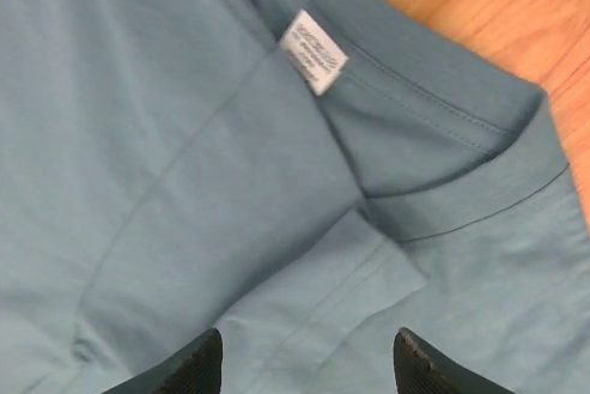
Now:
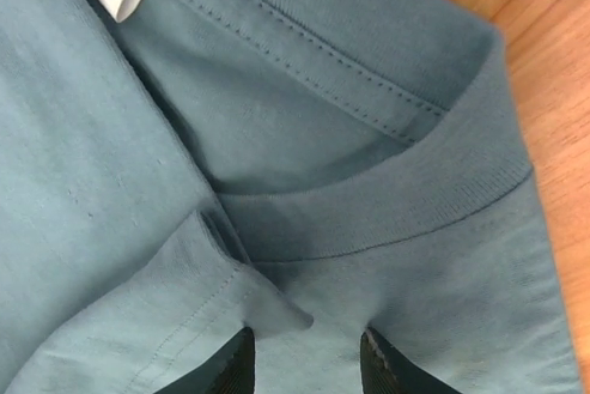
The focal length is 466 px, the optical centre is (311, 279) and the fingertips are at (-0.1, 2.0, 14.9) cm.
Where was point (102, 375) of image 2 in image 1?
[257, 343]
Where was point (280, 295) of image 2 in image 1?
[408, 261]
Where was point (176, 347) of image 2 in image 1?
[323, 311]
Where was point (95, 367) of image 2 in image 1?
[255, 333]
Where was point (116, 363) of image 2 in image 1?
[274, 329]
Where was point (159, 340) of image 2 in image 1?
[313, 304]
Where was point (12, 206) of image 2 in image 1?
[204, 222]
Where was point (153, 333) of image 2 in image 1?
[311, 297]
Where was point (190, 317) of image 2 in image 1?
[341, 283]
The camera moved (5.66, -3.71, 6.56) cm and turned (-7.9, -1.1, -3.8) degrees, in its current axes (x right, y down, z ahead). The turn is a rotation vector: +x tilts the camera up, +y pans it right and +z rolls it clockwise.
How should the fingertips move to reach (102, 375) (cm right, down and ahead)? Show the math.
Match in image 1: (257, 343)
Lens distortion: small
With the camera's turn undone = (257, 343) rotated by (7.9, 1.1, 3.8) degrees = (265, 275)
Parallax in x = 265 - 102 = 163 px
Pixels from centre = 265 - 311 = -46 px
Depth = (focal length * move right - pixels from centre * move ahead) / parallax = (466 * 5.66 - (-46) * 6.56) / 163 = (2637.56 - (-301.76)) / 163 = 2939.32 / 163 = 18.0 cm
Right of the camera = (x - centre x) * depth / focal length = (102 - 311) * 18.0 / 466 = -8.1 cm
Down from the camera = (y - centre y) * depth / focal length = (375 - 279) * 18.0 / 466 = 3.7 cm
From the fingertips = (right, down, depth) - fingertips = (-8.1, 3.7, 18.0) - (-0.1, 2.0, 14.9) = (-8.0, 1.7, 3.1) cm
Would closing now pinch that exact spot? no
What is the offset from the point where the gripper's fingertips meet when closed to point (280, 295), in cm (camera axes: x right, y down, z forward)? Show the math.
Match in image 1: (408, 261)
Lens distortion: small
With the camera's turn undone = (408, 261) rotated by (7.9, 1.1, 3.8) degrees = (422, 203)
Parallax in x = 422 - 280 = 142 px
Pixels from centre = 422 - 311 = 111 px
Depth = (focal length * move right - pixels from centre * move ahead) / parallax = (466 * 5.66 - 111 * 6.56) / 142 = (2637.56 - 728.16) / 142 = 1909.4 / 142 = 13.4 cm
Right of the camera = (x - centre x) * depth / focal length = (280 - 311) * 13.4 / 466 = -0.9 cm
Down from the camera = (y - centre y) * depth / focal length = (295 - 279) * 13.4 / 466 = 0.5 cm
From the fingertips = (right, down, depth) - fingertips = (-0.9, 0.5, 13.4) - (-0.1, 2.0, 14.9) = (-0.8, -1.5, -1.5) cm
Would closing now pinch that exact spot? no
